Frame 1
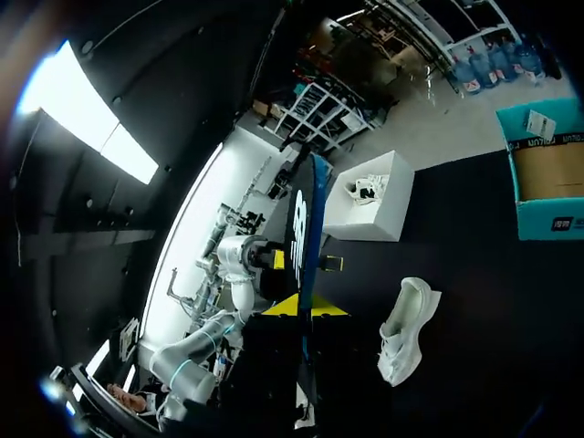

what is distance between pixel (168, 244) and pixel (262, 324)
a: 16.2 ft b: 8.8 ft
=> a
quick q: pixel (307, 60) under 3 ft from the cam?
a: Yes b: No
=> b
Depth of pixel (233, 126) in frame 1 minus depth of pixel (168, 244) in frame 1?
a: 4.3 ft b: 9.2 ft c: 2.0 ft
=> c
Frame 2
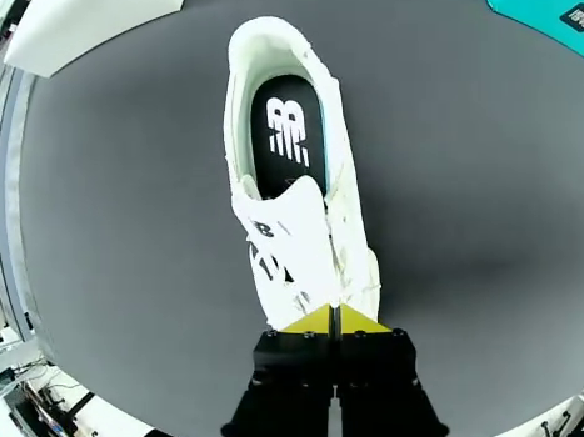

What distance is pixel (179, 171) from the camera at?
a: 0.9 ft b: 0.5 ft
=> a
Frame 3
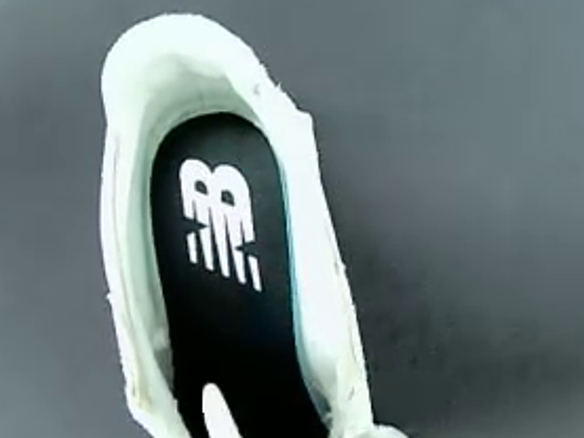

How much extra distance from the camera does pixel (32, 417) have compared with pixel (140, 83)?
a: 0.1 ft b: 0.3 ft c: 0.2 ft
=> b
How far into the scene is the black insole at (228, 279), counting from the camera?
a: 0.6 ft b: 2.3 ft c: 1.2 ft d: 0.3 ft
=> a
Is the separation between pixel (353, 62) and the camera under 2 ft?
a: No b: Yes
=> b
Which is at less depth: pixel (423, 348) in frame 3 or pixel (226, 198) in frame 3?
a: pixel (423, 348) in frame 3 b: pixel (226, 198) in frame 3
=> b
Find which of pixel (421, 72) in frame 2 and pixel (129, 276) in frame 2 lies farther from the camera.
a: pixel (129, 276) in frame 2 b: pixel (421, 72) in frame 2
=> a
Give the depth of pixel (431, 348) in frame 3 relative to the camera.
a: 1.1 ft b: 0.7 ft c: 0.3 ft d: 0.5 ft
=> b
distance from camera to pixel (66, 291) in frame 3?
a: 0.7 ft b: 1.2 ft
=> a
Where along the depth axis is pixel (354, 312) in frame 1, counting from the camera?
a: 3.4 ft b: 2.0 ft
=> b
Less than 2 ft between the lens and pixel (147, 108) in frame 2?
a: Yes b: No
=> a
